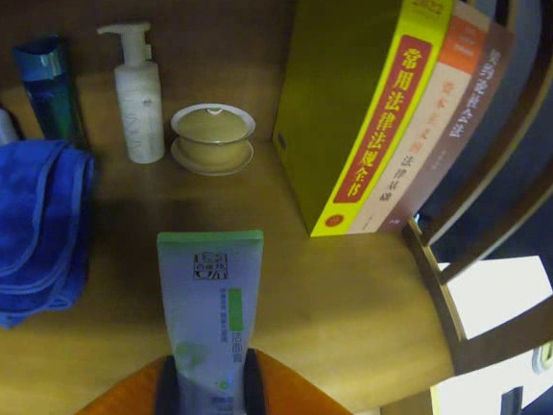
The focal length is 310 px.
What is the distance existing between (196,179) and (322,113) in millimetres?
157

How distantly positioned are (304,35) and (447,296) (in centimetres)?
30.7

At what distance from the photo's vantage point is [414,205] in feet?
0.975

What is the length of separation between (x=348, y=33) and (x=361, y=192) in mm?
147

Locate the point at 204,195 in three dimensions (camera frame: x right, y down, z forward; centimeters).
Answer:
(-7.2, -1.5, 31.5)

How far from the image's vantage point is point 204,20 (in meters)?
0.253

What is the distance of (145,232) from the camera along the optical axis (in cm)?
26.7

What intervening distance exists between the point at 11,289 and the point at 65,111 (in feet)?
0.727

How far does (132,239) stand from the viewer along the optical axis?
0.259 metres

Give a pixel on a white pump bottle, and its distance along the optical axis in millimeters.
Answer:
(139, 97), 268 millimeters

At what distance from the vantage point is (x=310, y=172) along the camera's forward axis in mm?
288

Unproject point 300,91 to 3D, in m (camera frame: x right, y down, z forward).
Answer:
(0.028, -0.130, 0.291)

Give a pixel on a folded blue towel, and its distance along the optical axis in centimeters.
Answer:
(7, 228), 16.6 centimeters

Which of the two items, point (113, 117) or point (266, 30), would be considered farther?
point (113, 117)

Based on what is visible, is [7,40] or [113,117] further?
[113,117]

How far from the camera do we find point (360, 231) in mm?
314

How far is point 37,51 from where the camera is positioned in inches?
7.52

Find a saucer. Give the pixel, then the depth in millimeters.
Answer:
[213, 169], 315 millimeters

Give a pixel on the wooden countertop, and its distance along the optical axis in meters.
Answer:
(336, 310), 0.249 meters

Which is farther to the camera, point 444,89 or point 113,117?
point 113,117

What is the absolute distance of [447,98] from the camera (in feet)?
0.627

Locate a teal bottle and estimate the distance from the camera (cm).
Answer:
[52,91], 23.3 cm
